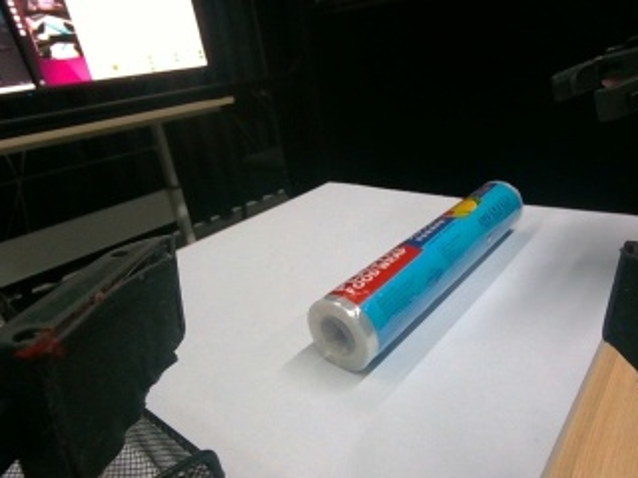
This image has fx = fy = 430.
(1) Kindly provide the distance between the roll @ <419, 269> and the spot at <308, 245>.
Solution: Just about 22.4 cm.
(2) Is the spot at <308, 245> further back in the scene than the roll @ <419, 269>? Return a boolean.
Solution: true
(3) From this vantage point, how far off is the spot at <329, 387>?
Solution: Around 31.0 cm.
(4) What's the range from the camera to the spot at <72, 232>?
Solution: 182.6 cm.
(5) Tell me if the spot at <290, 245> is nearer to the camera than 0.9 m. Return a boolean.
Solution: true
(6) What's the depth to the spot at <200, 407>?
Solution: It's about 31.5 cm away.
